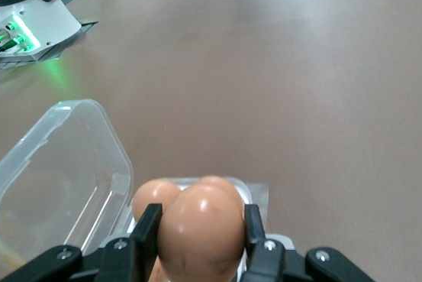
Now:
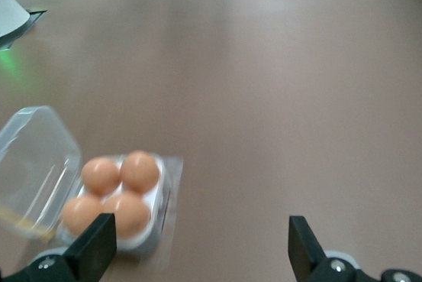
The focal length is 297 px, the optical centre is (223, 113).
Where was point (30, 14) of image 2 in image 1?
[82, 25]
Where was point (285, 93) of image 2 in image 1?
[398, 101]
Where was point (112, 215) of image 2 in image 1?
on the gripper
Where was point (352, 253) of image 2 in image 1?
out of view
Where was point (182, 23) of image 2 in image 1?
[244, 26]
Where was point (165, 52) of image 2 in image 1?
[228, 56]
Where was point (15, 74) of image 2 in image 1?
[61, 82]
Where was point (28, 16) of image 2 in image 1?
[79, 27]
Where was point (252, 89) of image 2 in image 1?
[349, 96]
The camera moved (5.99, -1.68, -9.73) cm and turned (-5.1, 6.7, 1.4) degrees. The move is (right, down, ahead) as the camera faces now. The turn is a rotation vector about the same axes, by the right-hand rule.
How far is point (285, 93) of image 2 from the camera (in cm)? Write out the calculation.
In image 1: (398, 101)
Lens distortion: small
Corrected for the turn = (398, 101) rotated by (5.1, -6.7, -1.4) degrees = (355, 72)
Disparity in x = 355 - 285 = 70 px
Pixels from centre = 355 - 223 = 132 px
Depth = (focal length * move right - pixels from centre * move ahead) / disparity = (297 * 5.99 - 132 * (-9.73)) / 70 = (1779.03 - (-1284.36)) / 70 = 3063.39 / 70 = 43.8 cm
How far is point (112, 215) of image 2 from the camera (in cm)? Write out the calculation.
In image 1: it moves with the camera, so can't triangulate
Depth by eye ≈ 14.6 cm
